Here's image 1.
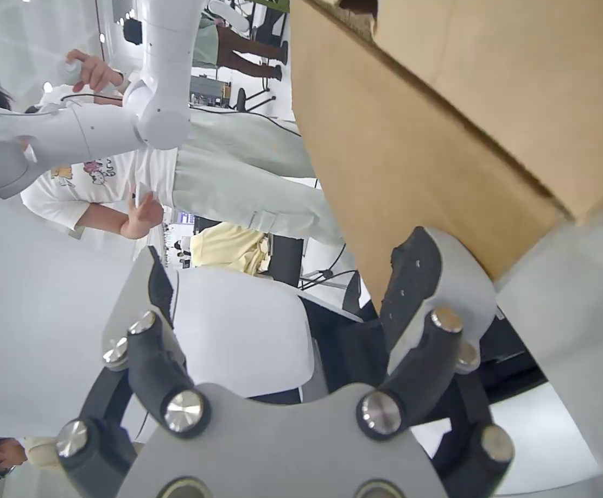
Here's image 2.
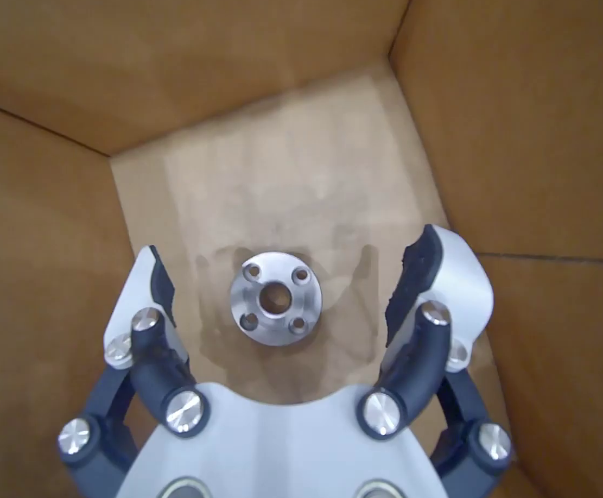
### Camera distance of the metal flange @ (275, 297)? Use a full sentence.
In this image, the depth of the metal flange @ (275, 297) is roughly 16.7 centimetres.

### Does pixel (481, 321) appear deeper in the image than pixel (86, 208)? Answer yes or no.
no

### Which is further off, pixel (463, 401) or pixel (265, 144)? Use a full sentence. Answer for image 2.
Looking at pixel (463, 401) and pixel (265, 144), the one further back is pixel (265, 144).

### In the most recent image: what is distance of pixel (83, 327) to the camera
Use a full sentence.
The distance between the camera and pixel (83, 327) comes out to 13.2 centimetres.

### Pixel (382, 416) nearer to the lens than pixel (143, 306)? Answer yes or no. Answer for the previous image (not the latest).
yes

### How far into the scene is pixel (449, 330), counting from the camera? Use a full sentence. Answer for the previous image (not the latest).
Looking through the camera, pixel (449, 330) is about 7.3 centimetres away.

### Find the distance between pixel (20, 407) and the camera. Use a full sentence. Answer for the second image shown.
The range from the camera to pixel (20, 407) is 9.4 centimetres.

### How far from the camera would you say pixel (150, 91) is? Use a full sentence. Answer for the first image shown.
Pixel (150, 91) appears at a camera distance of 38.7 centimetres.

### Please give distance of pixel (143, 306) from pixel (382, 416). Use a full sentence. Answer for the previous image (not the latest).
The straight-line distance between pixel (143, 306) and pixel (382, 416) is 7.8 centimetres.

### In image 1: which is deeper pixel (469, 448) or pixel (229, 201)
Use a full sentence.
Out of pixel (469, 448) and pixel (229, 201), the one further from the camera is pixel (229, 201).

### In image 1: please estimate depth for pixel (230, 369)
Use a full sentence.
Pixel (230, 369) sits 30.0 centimetres from the camera.

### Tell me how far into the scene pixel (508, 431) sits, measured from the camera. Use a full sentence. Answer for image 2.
Pixel (508, 431) has a depth from the camera of 16.0 centimetres.

